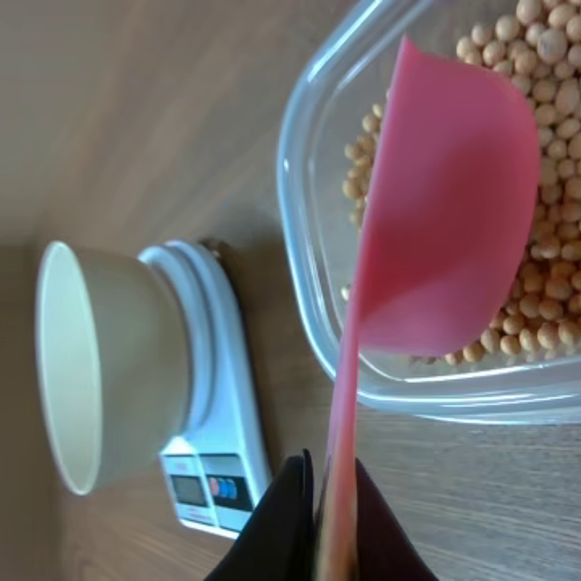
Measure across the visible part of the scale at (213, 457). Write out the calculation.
Real span ≈ 21.1 cm
Opposite edges: (172, 243), (227, 536)
Span in the image = √((227 - 172)² + (536 - 243)²) = 298 px
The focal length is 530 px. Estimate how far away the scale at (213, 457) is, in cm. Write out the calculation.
Depth = focal length · real span / span in the image = 530 · 21.1 / 298 = 37.5 cm
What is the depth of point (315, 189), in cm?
18.4
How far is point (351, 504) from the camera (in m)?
0.07
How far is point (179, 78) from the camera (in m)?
0.42
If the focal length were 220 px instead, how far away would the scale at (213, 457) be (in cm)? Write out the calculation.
Depth = focal length · real span / span in the image = 220 · 21.1 / 298 = 15.6 cm
